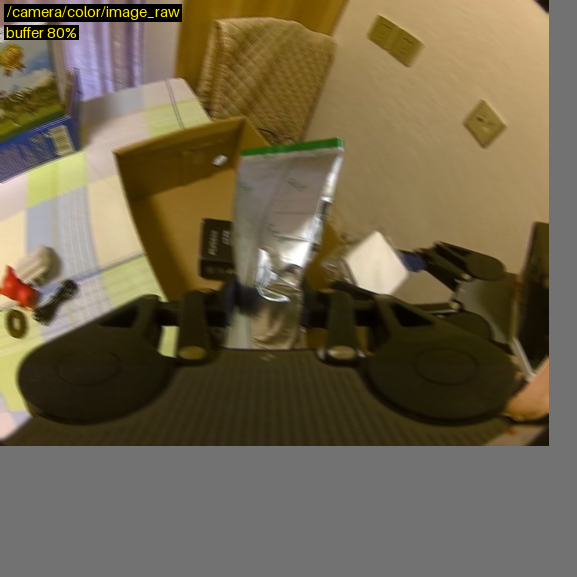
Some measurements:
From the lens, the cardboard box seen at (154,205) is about 15.7 inches away.
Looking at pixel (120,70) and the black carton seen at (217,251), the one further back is pixel (120,70).
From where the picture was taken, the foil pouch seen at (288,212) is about 5.2 inches away.
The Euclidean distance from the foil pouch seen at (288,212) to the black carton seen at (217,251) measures 8.6 inches.
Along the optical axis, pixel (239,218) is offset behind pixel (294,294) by 0.9 inches.
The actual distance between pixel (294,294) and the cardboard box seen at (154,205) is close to 13.6 inches.
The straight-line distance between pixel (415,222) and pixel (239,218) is 27.2 inches.
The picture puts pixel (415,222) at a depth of 26.2 inches.
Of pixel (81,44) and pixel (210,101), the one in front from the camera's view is pixel (210,101).
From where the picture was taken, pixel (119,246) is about 13.7 inches away.
